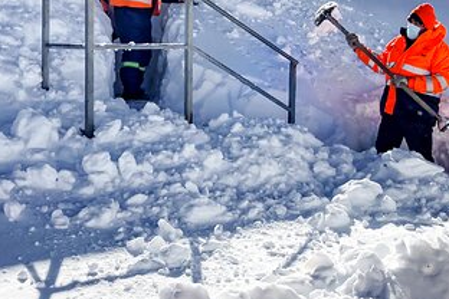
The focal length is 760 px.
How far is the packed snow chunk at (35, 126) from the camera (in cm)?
552.3
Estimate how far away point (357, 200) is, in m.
5.156
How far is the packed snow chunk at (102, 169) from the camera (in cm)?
523.8
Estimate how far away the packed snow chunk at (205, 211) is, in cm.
486.7
